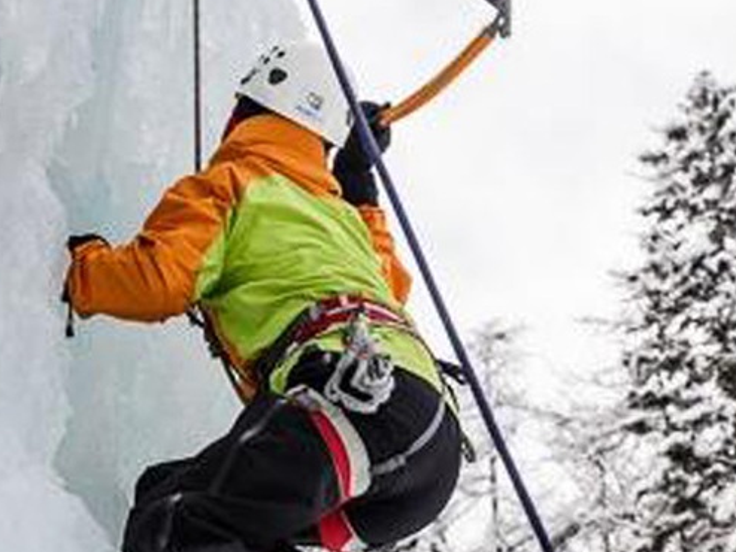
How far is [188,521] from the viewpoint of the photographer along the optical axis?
2.92 meters

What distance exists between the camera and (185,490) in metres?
3.00

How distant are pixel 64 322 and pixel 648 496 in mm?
11006

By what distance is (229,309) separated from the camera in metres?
3.33

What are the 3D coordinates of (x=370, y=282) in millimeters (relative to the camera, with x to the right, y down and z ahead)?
(6, 15, 3380)

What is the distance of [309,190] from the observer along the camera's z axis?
3519 mm

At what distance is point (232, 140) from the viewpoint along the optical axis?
11.9ft

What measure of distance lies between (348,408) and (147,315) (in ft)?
1.68

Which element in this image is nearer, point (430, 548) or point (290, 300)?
point (290, 300)

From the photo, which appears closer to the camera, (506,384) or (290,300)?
(290,300)

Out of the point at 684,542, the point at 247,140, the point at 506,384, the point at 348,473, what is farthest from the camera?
the point at 506,384

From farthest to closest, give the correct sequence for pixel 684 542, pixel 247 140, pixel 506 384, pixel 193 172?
pixel 506 384
pixel 684 542
pixel 193 172
pixel 247 140

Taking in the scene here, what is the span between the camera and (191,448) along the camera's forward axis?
4.02 meters

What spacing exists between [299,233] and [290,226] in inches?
1.0

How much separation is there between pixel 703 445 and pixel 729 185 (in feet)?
8.53

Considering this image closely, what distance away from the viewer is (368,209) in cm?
414

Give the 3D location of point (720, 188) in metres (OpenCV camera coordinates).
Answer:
(3.25, -0.81, 14.31)

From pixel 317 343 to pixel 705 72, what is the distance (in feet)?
40.4

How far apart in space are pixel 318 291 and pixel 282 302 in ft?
0.28

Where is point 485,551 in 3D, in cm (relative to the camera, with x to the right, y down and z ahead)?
(145, 341, 1890)

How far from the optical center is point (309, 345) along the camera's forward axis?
10.2 ft

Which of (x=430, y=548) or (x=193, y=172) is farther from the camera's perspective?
(x=430, y=548)

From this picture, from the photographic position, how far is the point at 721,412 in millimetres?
13124
